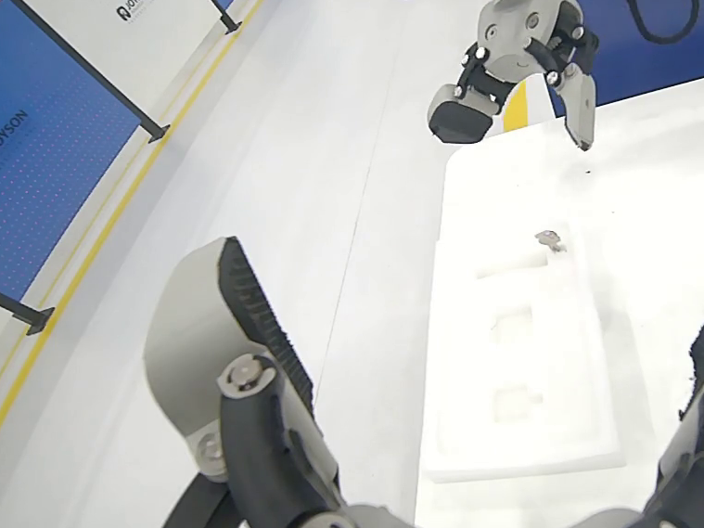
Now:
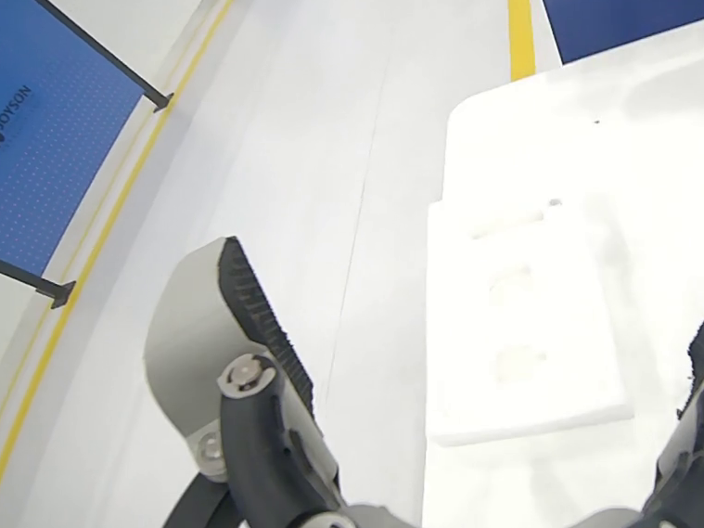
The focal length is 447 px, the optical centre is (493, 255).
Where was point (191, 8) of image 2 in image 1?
[194, 45]
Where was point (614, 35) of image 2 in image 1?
[604, 93]
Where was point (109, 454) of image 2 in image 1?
[76, 489]
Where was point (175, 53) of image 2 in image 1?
[175, 87]
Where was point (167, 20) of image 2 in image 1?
[169, 55]
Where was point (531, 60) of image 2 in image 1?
[523, 113]
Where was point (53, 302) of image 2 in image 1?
[29, 328]
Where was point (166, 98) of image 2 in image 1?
[162, 130]
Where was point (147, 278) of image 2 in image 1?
[128, 308]
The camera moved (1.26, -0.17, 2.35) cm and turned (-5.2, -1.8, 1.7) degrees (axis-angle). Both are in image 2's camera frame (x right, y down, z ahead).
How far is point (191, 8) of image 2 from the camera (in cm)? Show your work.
Same point in image 1: (194, 45)
Lens distortion: too large to triangulate
Estimated depth ≈ 330.1 cm
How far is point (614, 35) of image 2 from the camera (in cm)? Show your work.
Same point in image 1: (604, 93)
Lens distortion: small
Without the rotation = (604, 93) rotated by (5.2, 1.8, -1.7) degrees = (618, 40)
Disparity in y = 40 − 35 = 5 px, too small to triangulate
Estimated depth ≈ 73.2 cm
